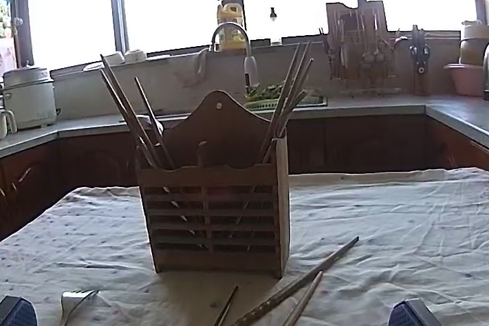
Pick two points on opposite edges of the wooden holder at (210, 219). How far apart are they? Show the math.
True size: about 14.9 cm
Opposite edges: (145, 218), (288, 206)
Size in the image = sqrt((288 - 145)^2 + (218 - 206)^2) = 144 px
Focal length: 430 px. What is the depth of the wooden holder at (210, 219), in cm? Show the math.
Distance from the camera = focal length * true size / size in the image = 430 * 14.9 / 144 = 44.5 cm
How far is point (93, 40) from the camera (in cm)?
233.1
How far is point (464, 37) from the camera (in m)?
1.460
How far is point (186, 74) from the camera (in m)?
2.015
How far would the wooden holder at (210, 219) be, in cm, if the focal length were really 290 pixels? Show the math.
Distance from the camera = focal length * true size / size in the image = 290 * 14.9 / 144 = 30.0 cm
